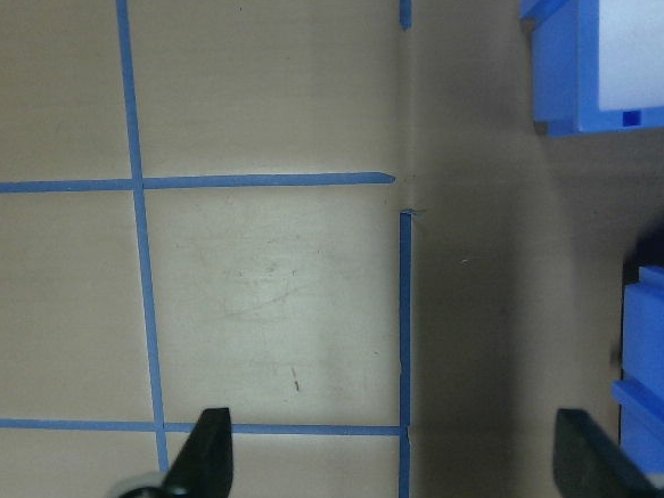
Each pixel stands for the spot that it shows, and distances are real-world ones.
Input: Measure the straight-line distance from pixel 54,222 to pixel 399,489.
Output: Approx. 41.5 cm.
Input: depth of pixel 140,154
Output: Approx. 47.5 cm.
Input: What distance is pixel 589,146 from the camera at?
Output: Approx. 43.6 cm.
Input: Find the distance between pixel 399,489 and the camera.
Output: Approx. 51.0 cm.
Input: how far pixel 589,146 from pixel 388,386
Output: Approx. 27.4 cm.
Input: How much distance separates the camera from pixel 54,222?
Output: Approx. 49.5 cm.
